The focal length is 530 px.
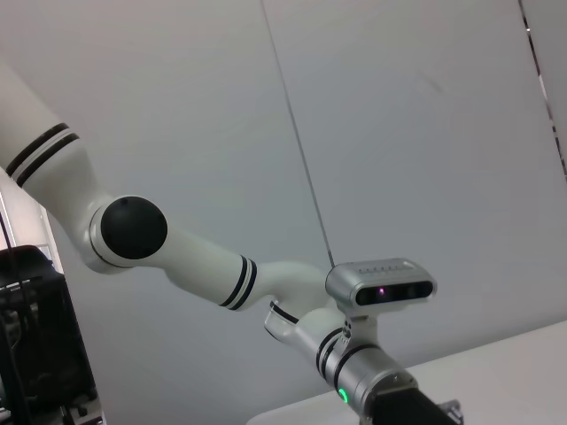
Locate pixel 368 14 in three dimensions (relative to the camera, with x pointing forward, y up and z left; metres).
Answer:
(0.946, 0.349, -0.139)

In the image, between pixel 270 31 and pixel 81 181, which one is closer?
pixel 81 181

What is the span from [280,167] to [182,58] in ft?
0.80

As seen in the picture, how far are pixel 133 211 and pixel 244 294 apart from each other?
140 millimetres

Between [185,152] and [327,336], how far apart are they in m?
0.49

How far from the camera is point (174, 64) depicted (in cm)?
90.3

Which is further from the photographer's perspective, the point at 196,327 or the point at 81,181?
the point at 196,327

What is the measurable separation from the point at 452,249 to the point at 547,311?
0.21 m

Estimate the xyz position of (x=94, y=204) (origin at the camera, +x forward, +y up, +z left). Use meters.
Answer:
(0.514, 0.008, 0.186)

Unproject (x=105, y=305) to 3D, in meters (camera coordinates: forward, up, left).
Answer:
(0.880, -0.149, 0.299)

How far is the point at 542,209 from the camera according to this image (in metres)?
0.98

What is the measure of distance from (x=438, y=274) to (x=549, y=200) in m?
0.25

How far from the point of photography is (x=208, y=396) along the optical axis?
0.90 meters

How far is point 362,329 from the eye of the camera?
50.1 centimetres

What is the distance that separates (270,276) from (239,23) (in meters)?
0.53

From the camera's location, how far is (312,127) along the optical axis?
93.3 cm

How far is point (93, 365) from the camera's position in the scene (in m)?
0.88

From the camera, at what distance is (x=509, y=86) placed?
976 mm

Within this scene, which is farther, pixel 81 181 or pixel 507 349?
pixel 507 349

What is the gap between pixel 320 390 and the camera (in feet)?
3.05

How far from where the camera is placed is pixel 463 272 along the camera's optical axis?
3.171 ft
